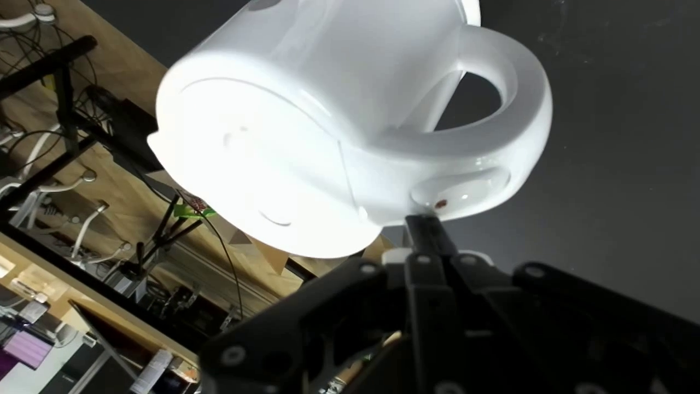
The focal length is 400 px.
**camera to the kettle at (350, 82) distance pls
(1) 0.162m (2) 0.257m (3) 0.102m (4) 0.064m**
1

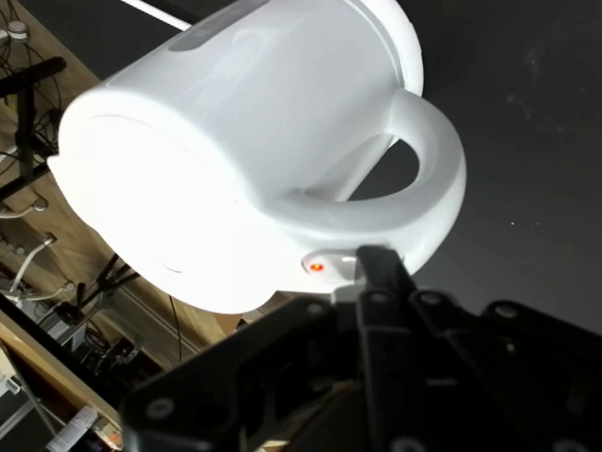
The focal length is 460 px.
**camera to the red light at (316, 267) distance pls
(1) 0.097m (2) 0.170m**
2

